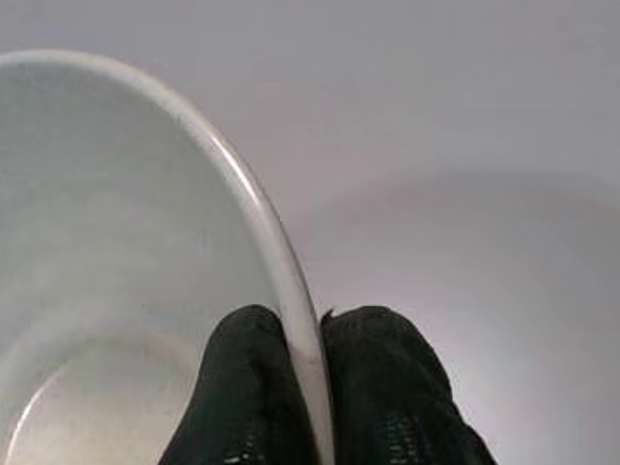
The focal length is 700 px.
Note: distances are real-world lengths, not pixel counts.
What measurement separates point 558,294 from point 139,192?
12.9 cm

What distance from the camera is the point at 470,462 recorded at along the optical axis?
64 mm

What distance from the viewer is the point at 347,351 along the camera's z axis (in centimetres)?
7.8

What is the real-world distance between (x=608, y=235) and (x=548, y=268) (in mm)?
20

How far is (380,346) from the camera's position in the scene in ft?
0.25

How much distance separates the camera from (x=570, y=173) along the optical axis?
231 millimetres

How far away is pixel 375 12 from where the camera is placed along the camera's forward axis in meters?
0.31

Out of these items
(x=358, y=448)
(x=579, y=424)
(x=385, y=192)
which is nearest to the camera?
(x=358, y=448)

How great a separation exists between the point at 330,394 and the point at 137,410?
0.272 feet

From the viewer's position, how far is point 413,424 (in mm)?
66

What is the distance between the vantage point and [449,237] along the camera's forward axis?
0.751ft

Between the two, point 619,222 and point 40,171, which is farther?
point 619,222

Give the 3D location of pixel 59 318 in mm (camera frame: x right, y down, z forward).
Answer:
(-58, 20, 158)

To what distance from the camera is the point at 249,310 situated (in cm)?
8.6

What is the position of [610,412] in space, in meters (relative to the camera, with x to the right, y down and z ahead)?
(0.076, 0.046, 0.183)

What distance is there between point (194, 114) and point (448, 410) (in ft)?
0.18

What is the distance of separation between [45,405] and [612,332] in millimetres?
149

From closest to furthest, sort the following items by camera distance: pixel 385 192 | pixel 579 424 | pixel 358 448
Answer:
pixel 358 448 < pixel 579 424 < pixel 385 192

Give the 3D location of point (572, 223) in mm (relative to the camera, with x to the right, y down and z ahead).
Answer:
(79, -2, 219)

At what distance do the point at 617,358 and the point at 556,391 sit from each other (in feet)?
0.06

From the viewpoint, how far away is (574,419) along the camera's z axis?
0.18 meters

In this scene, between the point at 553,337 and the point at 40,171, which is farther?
the point at 553,337

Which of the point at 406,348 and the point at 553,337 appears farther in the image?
the point at 553,337
